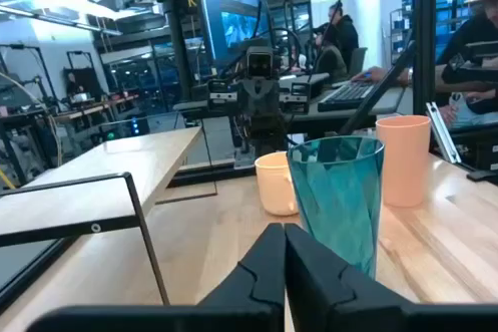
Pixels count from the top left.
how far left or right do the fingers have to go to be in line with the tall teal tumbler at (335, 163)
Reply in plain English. 5.5 centimeters to the right, approximately.
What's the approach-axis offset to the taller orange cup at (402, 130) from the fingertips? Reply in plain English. Around 35.9 centimeters to go.
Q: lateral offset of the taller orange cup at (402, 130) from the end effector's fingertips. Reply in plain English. 19.8 centimeters to the right, approximately.
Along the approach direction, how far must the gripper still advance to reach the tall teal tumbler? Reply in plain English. I'd say 15.7 centimeters.
